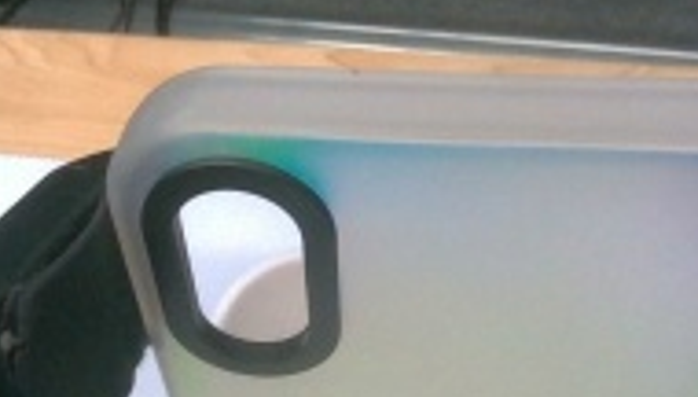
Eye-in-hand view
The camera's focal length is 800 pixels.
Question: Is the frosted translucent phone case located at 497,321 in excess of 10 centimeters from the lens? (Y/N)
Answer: N

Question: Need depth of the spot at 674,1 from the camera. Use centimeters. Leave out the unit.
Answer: 129.7

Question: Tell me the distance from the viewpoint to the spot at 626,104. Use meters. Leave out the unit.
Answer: 0.067

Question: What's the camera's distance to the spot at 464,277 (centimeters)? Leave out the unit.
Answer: 7.5

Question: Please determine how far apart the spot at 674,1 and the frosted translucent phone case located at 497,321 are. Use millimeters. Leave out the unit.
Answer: 1371

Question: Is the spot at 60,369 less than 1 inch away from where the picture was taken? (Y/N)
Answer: N

